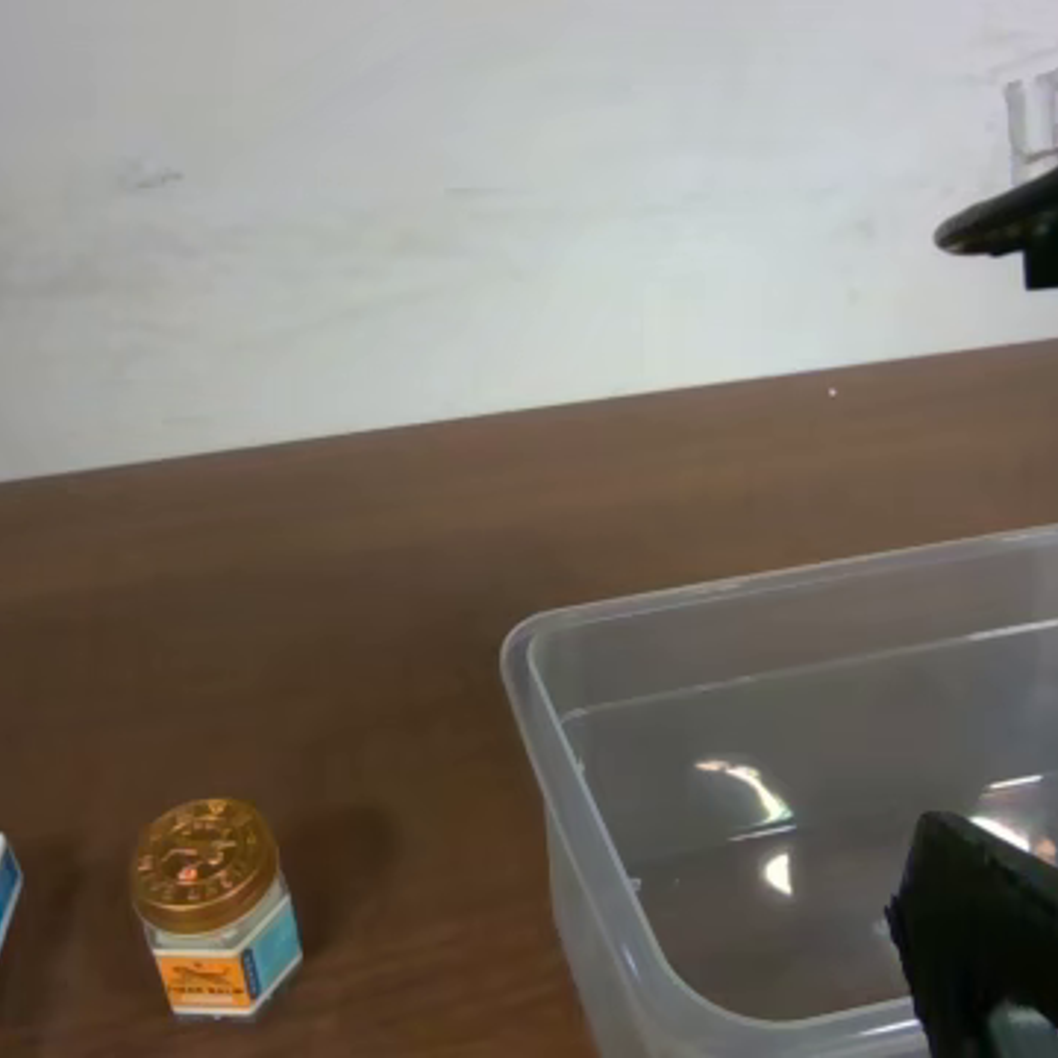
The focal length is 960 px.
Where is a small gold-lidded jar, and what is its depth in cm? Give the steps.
Position in the image: (213, 900)
Opposite edges: (145, 926), (285, 893)
Size in the image = sqrt((285 - 145)**2 + (926 - 893)**2) = 144 px
True size ~ 3.7 cm
Distance = focal length * true size / size in the image = 960 * 3.7 / 144 = 24.7 cm
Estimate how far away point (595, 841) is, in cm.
19.1
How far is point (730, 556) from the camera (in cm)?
46.6
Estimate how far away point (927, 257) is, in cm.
64.8
